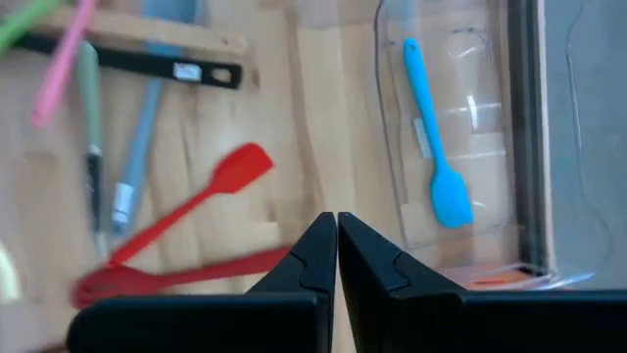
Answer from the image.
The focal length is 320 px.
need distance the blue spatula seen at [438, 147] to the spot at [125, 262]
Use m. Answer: 0.359 m
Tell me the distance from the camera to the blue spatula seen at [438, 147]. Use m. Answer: 0.343 m
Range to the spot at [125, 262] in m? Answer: 0.342 m
